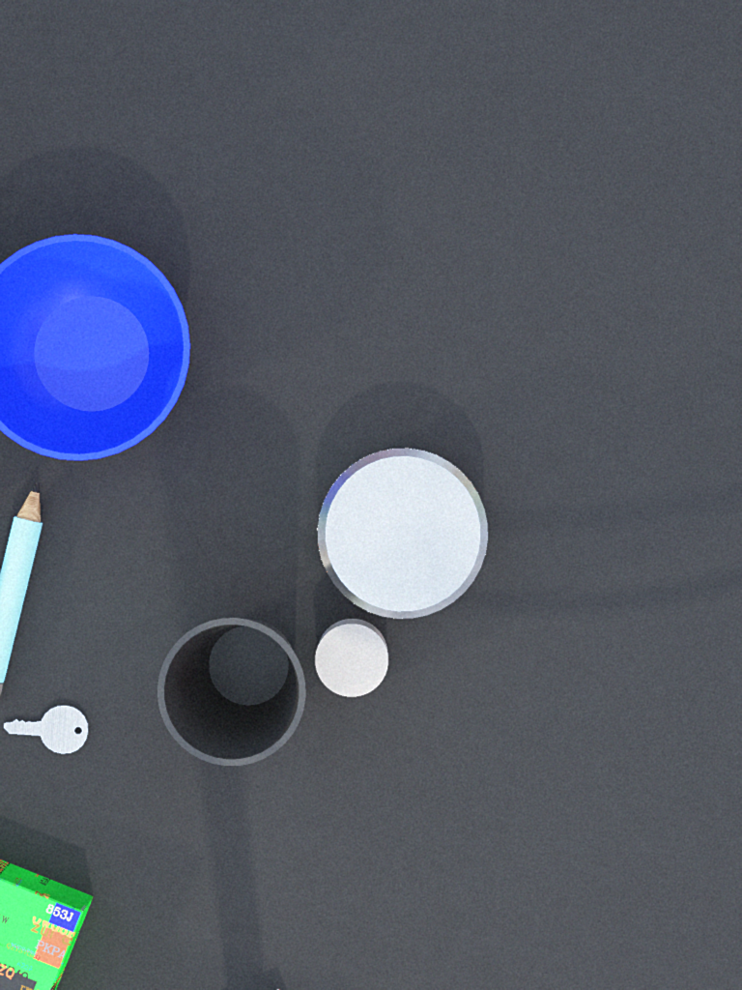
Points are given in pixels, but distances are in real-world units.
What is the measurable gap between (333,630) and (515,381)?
16.0 cm

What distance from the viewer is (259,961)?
0.778 m

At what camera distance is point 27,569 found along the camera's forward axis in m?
0.764

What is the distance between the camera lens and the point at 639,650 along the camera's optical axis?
77.6 centimetres

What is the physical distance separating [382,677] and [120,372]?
0.677ft

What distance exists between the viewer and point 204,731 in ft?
2.317

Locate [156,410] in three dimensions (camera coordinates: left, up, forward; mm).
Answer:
(108, 43, 751)

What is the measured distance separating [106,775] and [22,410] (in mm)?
194

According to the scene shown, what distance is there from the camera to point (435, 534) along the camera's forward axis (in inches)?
29.13

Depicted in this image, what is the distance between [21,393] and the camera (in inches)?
29.95

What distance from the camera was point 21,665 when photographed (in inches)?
30.55

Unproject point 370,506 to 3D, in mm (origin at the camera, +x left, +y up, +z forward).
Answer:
(0, -6, 740)

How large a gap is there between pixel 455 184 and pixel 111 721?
0.331m

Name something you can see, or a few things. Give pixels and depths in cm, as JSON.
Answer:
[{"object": "cup", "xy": [232, 691], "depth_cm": 77.2}, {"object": "key", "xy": [55, 728], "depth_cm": 77.3}]

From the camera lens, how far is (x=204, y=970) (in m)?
0.778
